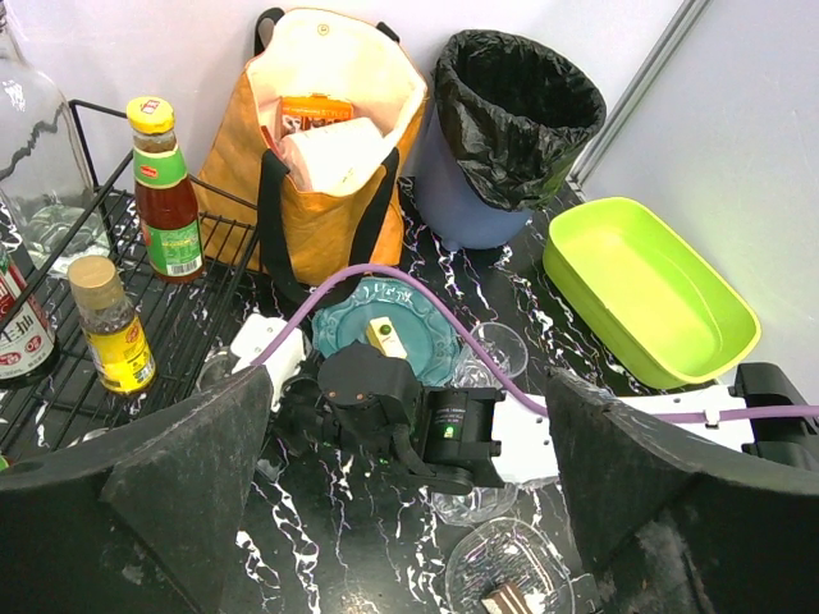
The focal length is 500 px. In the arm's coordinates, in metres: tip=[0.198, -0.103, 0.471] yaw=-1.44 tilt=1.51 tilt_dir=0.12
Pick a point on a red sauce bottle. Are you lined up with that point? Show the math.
Red sauce bottle: pixel (166, 198)
Where the gripper would land if lowered vertically: (290, 588)
Offset right in the picture ≈ -0.164 m
Offset up in the picture ≈ 0.261 m
Picture right, in the arm's axes = (cos(yaw), sin(yaw)) = (cos(-1.44), sin(-1.44)) = (0.130, -0.991)
Picture up, in the arm's axes = (-sin(yaw), cos(yaw)) = (0.991, 0.130)
Move = offset right · picture right + offset up · picture up = -0.164 · (0.130, -0.991) + 0.261 · (0.991, 0.130) = (0.237, 0.196) m
New position = tip + move = (0.198, -0.103) + (0.237, 0.196) = (0.435, 0.093) m
Distance to move = √(0.237² + 0.196²) = 0.308 m
Lined up (within 0.02 m)? 0.308 ≥ 0.02, so no
